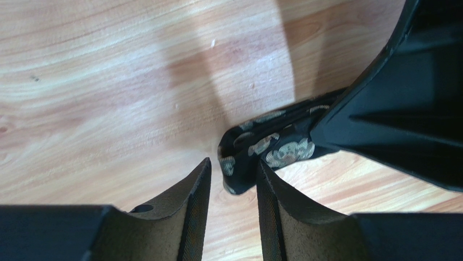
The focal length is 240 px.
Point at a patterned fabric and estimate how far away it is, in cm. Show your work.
Location: (270, 138)
Edge pixels: (272, 111), (294, 162)
Span in pixels = √((294 − 272)² + (162 − 111)²) = 56 px
Real span ≈ 3.6 cm
Distance from the camera = focal length × real span ÷ span in pixels = 240 × 3.6 ÷ 56 = 15.4 cm
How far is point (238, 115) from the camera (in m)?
0.154
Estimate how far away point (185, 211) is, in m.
0.070
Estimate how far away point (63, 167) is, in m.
0.150
